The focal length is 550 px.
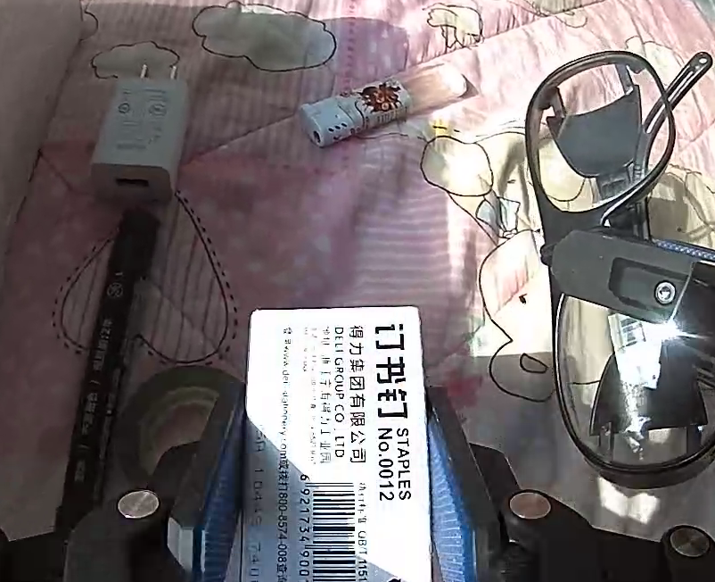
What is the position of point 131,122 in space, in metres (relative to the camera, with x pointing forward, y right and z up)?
(0.179, -0.081, 0.060)

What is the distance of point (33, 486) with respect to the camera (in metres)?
0.143

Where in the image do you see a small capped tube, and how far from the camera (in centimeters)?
[378,108], 22.0 centimeters

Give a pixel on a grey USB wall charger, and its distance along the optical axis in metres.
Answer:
[141,140], 0.177 metres

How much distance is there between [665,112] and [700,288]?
0.249ft

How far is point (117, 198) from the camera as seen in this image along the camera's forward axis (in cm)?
18.7

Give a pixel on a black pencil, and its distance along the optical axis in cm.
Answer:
(111, 359), 15.8 cm

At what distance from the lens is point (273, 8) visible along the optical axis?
24.1 centimetres

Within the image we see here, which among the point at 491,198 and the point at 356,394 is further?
the point at 491,198

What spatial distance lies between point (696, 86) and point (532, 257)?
0.228m

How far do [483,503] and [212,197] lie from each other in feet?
0.494

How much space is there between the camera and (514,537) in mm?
77

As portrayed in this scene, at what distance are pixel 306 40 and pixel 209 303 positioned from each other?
135 mm

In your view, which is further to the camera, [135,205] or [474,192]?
[474,192]

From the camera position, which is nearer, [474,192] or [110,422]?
[110,422]

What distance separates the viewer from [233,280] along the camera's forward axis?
0.185 metres

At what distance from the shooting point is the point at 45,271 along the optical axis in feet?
0.556

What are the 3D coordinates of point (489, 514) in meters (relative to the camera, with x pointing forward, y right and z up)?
(0.081, 0.021, -0.036)

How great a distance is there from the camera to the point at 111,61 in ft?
0.686

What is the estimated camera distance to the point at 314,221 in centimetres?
20.1
